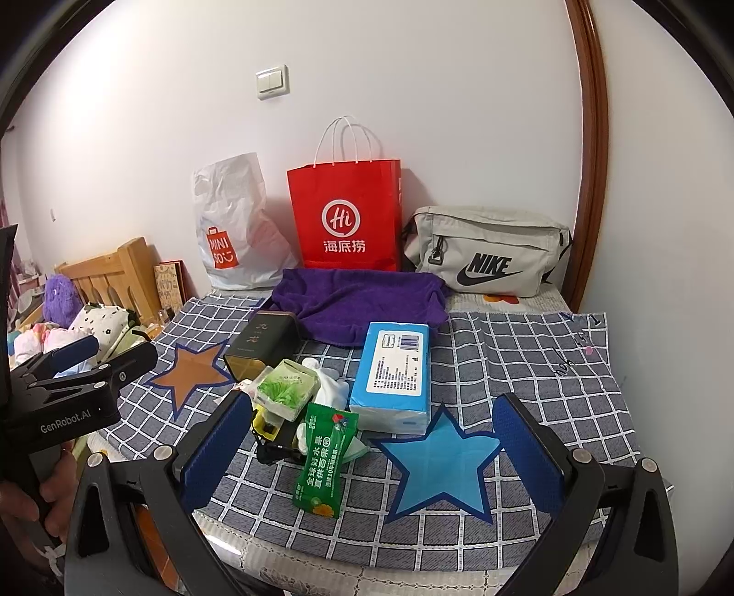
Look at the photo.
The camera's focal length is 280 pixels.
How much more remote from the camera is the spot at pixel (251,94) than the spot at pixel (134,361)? about 0.409 metres
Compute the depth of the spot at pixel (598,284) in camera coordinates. about 0.555 metres
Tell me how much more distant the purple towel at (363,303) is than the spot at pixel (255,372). about 0.192 metres
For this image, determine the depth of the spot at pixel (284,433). about 0.286 metres
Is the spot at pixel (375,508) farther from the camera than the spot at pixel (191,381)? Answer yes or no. no
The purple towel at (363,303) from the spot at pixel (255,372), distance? about 0.268 metres
